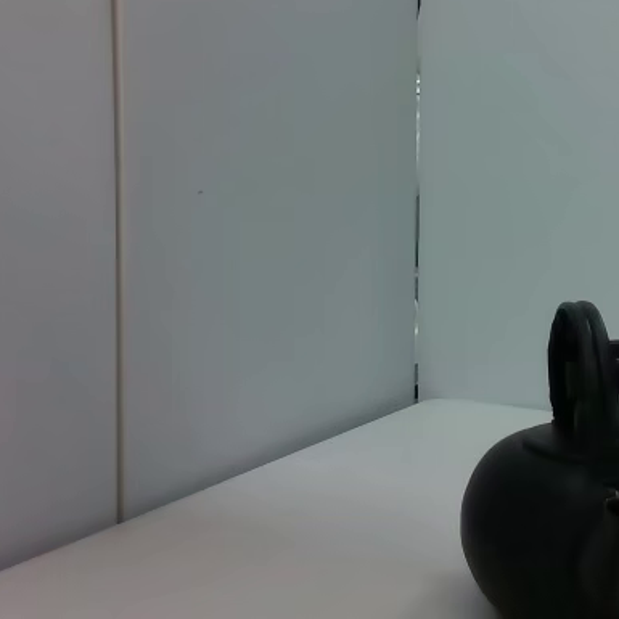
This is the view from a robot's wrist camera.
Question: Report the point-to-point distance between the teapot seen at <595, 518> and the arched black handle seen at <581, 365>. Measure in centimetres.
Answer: About 7.6 centimetres, straight-line.

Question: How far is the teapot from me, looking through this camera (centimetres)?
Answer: Depth: 41.3 centimetres.

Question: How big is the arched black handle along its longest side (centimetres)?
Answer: That's around 7.6 centimetres.

